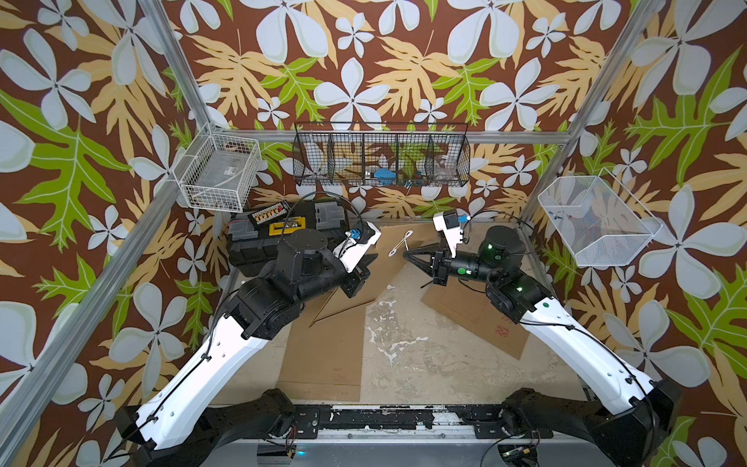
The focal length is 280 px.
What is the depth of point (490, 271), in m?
0.56
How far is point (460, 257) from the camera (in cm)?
58.0
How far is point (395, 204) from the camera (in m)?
1.21
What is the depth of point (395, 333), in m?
0.92
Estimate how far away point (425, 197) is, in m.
1.19
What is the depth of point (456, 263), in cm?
57.8
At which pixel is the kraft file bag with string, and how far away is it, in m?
(321, 361), 0.860 m
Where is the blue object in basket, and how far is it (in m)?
(386, 177), 0.956 m
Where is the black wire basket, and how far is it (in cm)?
(377, 153), 98.3 cm
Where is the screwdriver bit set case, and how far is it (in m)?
(259, 216), 0.960 m
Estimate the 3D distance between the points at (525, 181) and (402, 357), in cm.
81.7
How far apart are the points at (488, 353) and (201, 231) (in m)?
0.98
